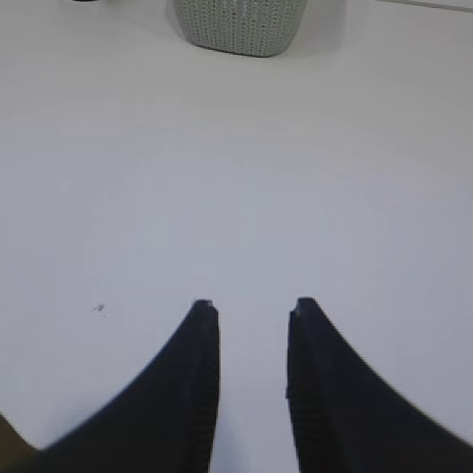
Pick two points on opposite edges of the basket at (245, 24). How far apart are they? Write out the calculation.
Physical size ~ 13.4 cm
Edge pixels: (178, 20), (300, 20)
Size in the image = 300 - 178 = 122 px
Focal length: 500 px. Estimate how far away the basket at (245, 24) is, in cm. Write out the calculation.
Distance from the camera = focal length * physical size / size in the image = 500 * 13.4 / 122 = 54.9 cm
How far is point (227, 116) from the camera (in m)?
0.501
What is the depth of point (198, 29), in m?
0.552
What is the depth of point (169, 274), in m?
0.381
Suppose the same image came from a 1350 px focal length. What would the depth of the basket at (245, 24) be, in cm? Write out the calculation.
Distance from the camera = focal length * physical size / size in the image = 1350 * 13.4 / 122 = 148.3 cm
